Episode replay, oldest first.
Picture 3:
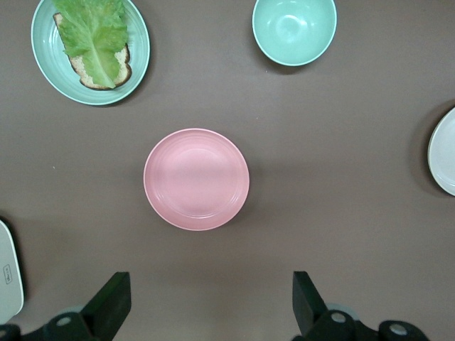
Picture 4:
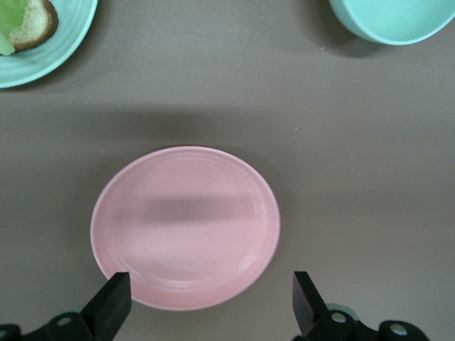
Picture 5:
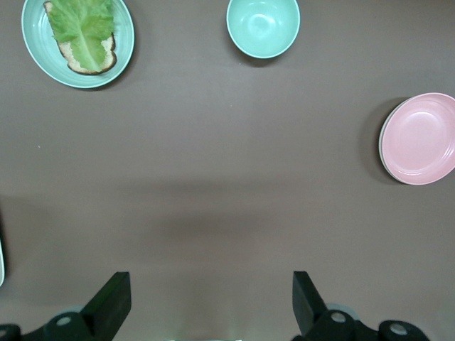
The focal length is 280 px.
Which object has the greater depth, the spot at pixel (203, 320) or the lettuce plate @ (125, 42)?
spot at pixel (203, 320)
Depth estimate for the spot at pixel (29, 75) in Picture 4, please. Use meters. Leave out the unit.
0.226
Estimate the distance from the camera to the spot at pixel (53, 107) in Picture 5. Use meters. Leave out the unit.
0.552
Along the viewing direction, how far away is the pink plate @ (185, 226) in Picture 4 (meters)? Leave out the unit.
0.315
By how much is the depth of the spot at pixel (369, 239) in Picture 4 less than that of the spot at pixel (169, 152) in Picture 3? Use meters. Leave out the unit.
0.156
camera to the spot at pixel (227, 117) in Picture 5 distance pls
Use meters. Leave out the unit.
0.578
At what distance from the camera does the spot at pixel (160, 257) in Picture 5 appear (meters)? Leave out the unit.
0.628
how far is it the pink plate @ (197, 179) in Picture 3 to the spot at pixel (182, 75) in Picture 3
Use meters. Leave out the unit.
0.197
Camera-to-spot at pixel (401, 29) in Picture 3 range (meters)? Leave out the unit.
0.485
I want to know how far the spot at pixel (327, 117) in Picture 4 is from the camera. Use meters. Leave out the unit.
0.305
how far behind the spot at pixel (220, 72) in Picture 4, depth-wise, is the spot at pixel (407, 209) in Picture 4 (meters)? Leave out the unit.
0.097
